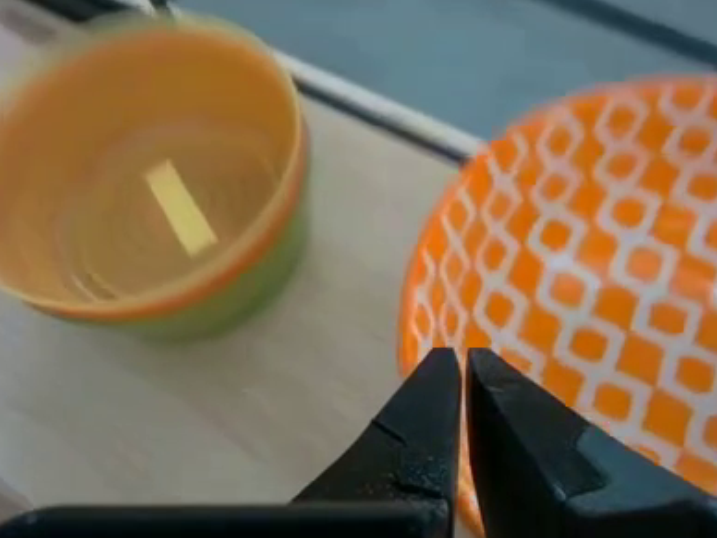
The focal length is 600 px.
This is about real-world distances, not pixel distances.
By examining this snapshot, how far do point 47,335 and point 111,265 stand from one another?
4.1 centimetres

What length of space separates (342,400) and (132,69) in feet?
0.486

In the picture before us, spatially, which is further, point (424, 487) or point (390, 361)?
point (390, 361)

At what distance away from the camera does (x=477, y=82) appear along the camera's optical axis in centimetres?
133.7

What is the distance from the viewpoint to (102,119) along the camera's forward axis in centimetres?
24.6

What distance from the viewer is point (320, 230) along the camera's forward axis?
0.829ft

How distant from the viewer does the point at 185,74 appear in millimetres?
239

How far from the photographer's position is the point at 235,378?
0.229 metres

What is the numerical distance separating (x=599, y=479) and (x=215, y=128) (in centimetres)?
22.2

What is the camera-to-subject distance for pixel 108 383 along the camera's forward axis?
23.6 centimetres

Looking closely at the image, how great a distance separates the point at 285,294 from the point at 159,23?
110 mm

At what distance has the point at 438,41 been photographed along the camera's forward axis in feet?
4.621

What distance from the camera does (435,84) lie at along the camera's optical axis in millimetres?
1354

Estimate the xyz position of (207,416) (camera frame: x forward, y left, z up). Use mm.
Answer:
(225, 55, -54)

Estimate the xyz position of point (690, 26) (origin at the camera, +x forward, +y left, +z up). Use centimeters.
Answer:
(133.0, -76.3, 55.7)

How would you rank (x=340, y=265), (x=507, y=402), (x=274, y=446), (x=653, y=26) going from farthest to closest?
(x=653, y=26) → (x=340, y=265) → (x=274, y=446) → (x=507, y=402)

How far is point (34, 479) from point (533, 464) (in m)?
0.215

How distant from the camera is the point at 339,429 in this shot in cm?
21.6

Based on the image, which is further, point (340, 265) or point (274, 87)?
point (340, 265)

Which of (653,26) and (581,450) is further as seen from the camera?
(653,26)

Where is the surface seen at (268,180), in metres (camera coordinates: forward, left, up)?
(0.242, 0.034, 0.035)

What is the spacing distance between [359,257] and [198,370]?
0.075m

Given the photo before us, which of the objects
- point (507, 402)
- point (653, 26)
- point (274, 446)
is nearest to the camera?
point (507, 402)
